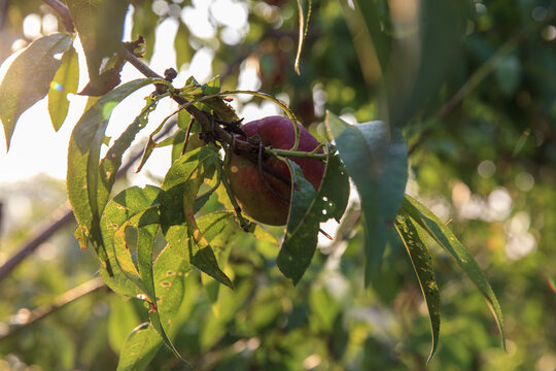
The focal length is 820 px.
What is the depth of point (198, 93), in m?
0.490
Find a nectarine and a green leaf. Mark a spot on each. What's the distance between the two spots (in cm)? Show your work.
Nectarine: pixel (277, 182), depth ≈ 50.1 cm
Green leaf: pixel (90, 167), depth ≈ 42.2 cm
Gap in the image plane ≈ 9.7 cm
Depth gap = 50.1 - 42.2 = 7.9 cm
Distance = √(gap in the image plane² + depth gap²) = √(9.7² + 7.9²) = 12.5 cm
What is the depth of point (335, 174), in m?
0.445
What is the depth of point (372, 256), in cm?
35.9
